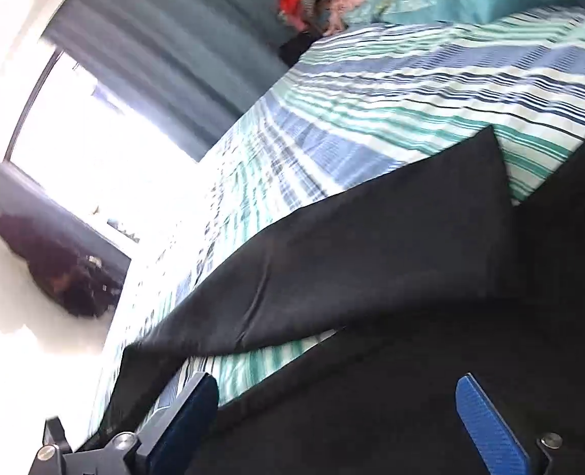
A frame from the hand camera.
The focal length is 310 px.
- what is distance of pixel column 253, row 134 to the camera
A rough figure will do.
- The depth is 0.98 metres.
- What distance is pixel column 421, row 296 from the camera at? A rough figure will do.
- Looks like 0.14 metres.
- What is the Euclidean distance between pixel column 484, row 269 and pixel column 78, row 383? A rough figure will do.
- About 2.65 metres.
